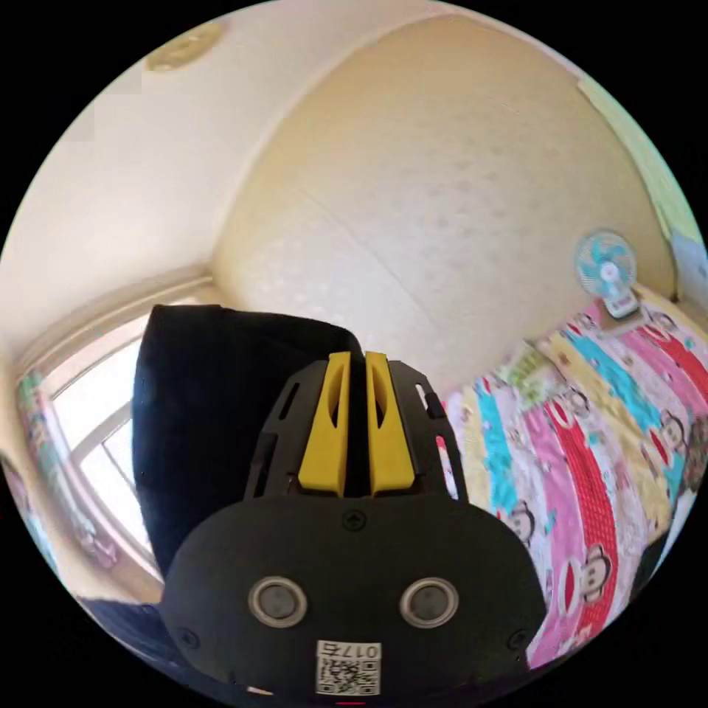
Operator: From where this photo was taken, how far away is point (416,521)?
(a) 13.0 centimeters (b) 9.0 centimeters (c) 6.2 centimeters (d) 4.3 centimeters
Robot: d
Operator: distance from camera to point (349,504)?
(a) 2.6 centimeters (b) 4.8 centimeters
Robot: b
Operator: How far does point (349,504) sit from point (426,515)?
Robot: 2.1 centimeters
Operator: Give me the depth of point (390,543).
(a) 2.5 centimeters (b) 3.9 centimeters (c) 5.9 centimeters
Robot: b
Operator: What is the depth value of point (335,517)?
(a) 4.5 centimeters (b) 1.2 centimeters (c) 8.7 centimeters (d) 2.3 centimeters
Robot: a
Operator: Work out how far point (321,504) is from the camera's viewpoint.
(a) 4.8 centimeters (b) 6.9 centimeters
Robot: a
Operator: Depth to point (426,515), please.
(a) 8.7 centimeters (b) 4.4 centimeters (c) 17.4 centimeters
Robot: b
Operator: I'm wondering how far point (416,521) is from point (335,517).
(a) 2.1 centimeters (b) 7.0 centimeters (c) 4.7 centimeters (d) 3.2 centimeters
Robot: a
